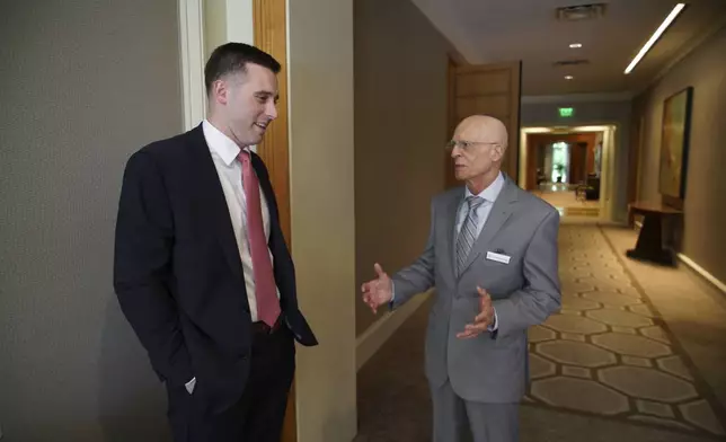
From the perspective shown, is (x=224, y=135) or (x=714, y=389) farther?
(x=714, y=389)

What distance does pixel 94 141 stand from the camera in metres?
1.43

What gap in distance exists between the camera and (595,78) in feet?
31.4

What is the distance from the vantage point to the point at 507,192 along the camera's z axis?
1.65 meters

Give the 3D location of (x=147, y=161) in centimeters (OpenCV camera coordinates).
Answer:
(-54, -15, 123)

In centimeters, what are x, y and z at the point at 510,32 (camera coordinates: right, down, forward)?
(187, -240, 624)

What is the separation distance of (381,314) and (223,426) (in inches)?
105

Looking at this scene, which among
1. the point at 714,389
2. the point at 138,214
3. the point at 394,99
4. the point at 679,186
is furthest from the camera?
the point at 679,186

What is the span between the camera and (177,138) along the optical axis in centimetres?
133

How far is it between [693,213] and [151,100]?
6.66 metres

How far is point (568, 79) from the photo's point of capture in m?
9.68

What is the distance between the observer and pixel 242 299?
134 cm

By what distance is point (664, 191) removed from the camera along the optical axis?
303 inches

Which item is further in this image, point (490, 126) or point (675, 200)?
point (675, 200)

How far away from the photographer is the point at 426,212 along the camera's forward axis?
17.2 feet

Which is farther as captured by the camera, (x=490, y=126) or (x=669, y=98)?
(x=669, y=98)

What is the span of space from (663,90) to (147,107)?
917 centimetres

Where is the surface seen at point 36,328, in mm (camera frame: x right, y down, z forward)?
(-868, 286, 1305)

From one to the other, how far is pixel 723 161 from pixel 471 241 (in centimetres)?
501

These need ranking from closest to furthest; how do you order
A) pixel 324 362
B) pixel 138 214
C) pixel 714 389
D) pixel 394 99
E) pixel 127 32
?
pixel 138 214
pixel 127 32
pixel 324 362
pixel 714 389
pixel 394 99

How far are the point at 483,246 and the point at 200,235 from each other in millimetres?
879

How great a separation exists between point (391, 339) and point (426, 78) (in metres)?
2.57

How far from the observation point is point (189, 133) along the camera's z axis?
4.48 feet
